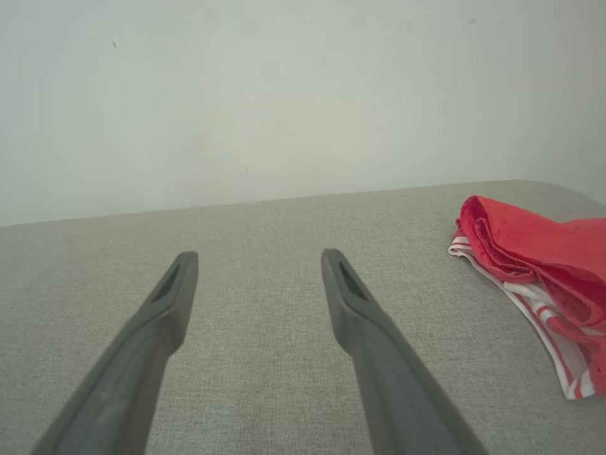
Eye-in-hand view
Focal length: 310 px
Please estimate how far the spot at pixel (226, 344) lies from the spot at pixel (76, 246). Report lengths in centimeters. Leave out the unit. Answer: 29
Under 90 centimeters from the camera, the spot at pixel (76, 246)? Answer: yes
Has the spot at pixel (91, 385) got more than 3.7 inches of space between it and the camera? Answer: no
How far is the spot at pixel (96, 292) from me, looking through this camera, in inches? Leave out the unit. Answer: 11
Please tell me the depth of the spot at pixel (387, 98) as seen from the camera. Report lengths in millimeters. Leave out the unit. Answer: 549
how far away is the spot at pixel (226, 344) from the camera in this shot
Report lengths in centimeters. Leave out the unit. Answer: 23
